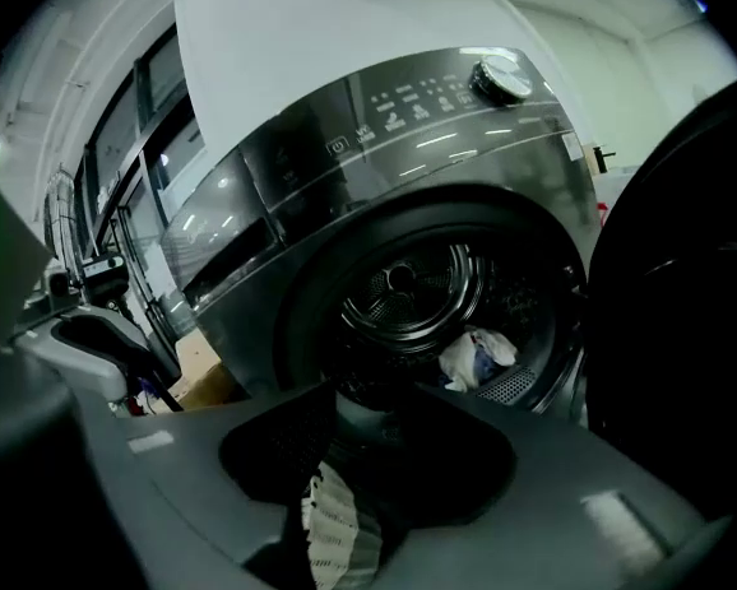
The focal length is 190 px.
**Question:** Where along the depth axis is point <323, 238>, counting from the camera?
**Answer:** 0.167 metres.

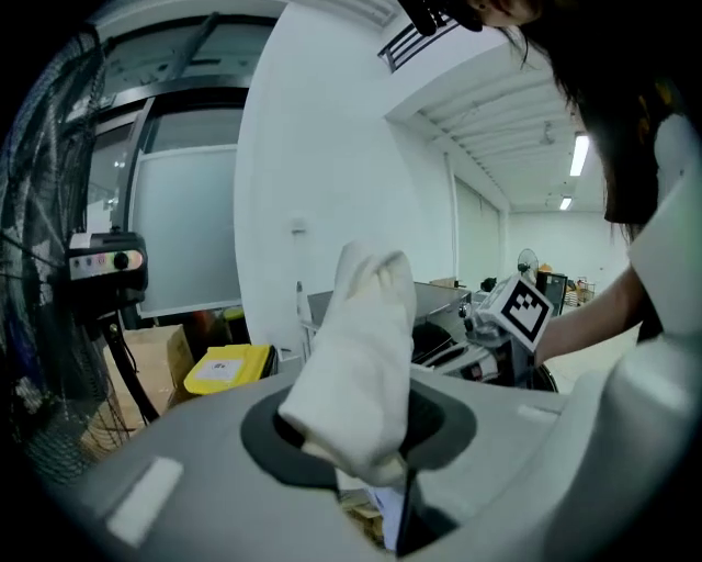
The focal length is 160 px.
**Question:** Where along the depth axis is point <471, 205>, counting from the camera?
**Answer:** 2.467 metres.

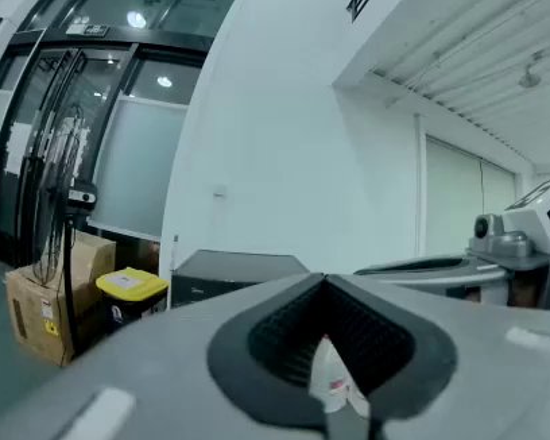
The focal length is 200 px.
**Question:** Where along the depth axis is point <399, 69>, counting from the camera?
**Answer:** 1.337 metres.

